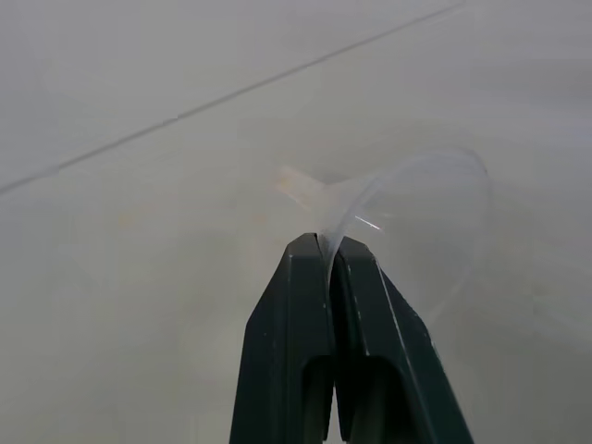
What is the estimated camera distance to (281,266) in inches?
2.96

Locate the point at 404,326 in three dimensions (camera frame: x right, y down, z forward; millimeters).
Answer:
(19, 18, 62)

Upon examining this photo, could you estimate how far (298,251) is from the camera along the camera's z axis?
7.7 centimetres

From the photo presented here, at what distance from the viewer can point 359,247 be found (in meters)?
0.079

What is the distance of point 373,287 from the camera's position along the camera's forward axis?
6.7cm

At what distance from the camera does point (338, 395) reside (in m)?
0.067

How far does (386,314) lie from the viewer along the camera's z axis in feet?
0.206

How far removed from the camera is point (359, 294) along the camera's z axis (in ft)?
0.214

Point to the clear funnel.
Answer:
(416, 223)

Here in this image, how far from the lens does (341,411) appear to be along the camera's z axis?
0.068 m

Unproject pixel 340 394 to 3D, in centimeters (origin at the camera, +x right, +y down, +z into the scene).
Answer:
(0.8, 3.2, 6.6)
